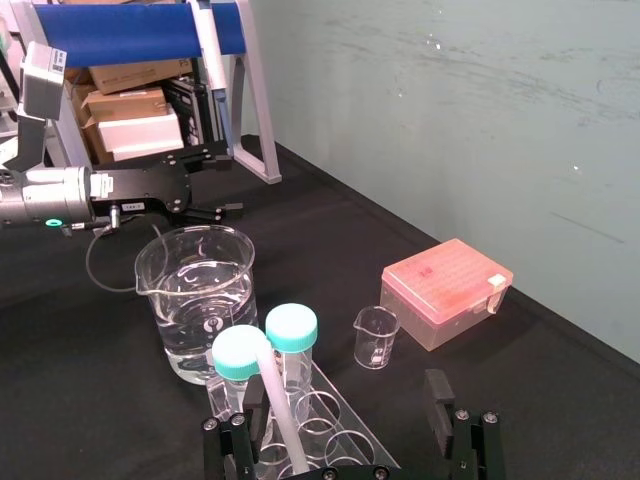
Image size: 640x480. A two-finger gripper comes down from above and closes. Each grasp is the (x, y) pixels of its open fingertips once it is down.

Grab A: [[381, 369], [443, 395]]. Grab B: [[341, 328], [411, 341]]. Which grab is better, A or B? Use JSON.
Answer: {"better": "B", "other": "finger_hits_object"}

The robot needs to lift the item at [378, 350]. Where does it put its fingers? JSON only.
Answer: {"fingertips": [[342, 335], [406, 347]]}

